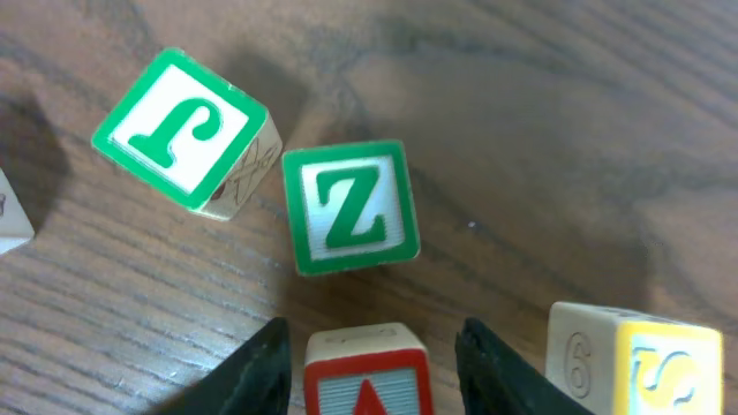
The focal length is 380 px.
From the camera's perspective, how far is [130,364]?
107 millimetres

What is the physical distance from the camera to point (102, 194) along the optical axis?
0.112 m

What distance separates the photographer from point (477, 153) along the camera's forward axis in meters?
0.127

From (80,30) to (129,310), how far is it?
0.291 feet

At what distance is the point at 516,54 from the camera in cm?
13.3

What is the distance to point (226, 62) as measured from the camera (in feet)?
0.396

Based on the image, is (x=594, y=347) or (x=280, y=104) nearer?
(x=594, y=347)

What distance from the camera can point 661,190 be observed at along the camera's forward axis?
0.436 feet

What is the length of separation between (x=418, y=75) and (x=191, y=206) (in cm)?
8.4

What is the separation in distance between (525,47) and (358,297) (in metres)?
0.105

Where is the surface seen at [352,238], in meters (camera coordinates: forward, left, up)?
(0.088, 0.005, -0.007)

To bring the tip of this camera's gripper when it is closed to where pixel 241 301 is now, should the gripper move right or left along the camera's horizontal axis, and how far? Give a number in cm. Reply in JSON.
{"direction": "left", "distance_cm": 3.8}

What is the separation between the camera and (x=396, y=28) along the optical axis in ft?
0.422

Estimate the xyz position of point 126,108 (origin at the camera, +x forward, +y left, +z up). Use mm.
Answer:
(86, 57, 23)

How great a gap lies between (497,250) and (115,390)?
4.82 inches

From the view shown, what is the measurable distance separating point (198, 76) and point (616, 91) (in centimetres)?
13.9

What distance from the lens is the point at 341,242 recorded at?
88mm

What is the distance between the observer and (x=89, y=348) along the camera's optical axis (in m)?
0.107

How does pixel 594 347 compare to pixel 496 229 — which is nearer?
pixel 594 347

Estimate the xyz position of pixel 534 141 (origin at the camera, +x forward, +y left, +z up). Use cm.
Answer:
(13.0, -5.6, 2.3)

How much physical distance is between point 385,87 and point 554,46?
6.5 cm

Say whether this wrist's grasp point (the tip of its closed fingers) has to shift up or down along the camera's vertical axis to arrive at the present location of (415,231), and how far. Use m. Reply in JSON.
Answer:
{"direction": "up", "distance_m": 0.028}

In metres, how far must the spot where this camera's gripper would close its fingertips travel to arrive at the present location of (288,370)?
0.023

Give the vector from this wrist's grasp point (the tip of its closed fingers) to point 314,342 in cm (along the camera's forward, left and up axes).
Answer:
(0.7, 1.5, -0.3)
